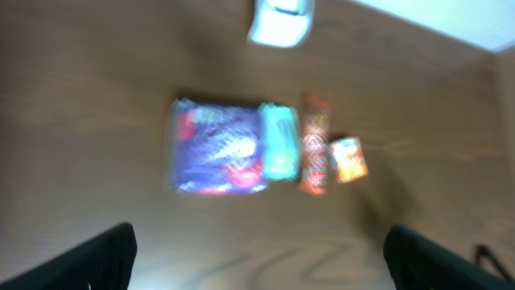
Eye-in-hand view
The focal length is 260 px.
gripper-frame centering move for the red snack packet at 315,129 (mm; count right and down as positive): [107, 119]
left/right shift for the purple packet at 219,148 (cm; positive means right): -5.4
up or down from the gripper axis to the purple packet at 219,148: down
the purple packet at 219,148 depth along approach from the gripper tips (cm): 24.9
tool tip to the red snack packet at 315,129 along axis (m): 0.390
